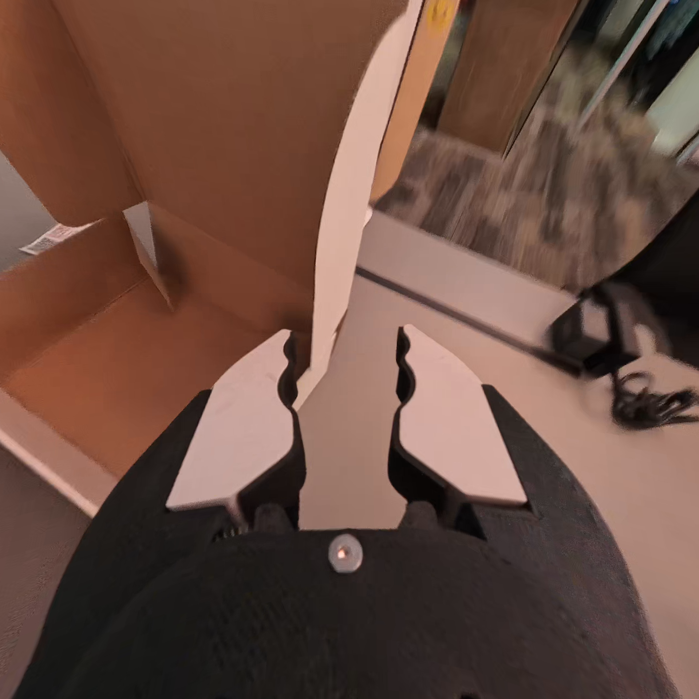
Question: Is point [379, 67] nearer than 60 millimeters to the camera or not? Reply YES or NO.
Answer: NO.

Question: Point [361, 14] — depth? Report lengths in millimeters.
Answer: Approx. 150 millimeters.

Question: How far is point [361, 58] from where the picture was taken? Report lengths in millimeters.
Answer: Approx. 162 millimeters.

Question: does the camera sit more than 6000 millimeters from point [435, 114]
Reply YES or NO.
Answer: NO.

Question: What's the camera depth reading for point [505, 73]? Report lengths in millimeters.
Answer: Approx. 1935 millimeters.

Question: Depth of point [570, 358] from the viewer? Report lengths in millimeters.
Answer: Approx. 468 millimeters.

Question: Distance from camera to point [442, 416]: does it exceed 40 millimeters? Reply YES or NO.
Answer: YES.

Question: How much distance lies between point [379, 67] and point [505, 73], point to point? Report lengths in millimeters.
Answer: Approx. 2672 millimeters.

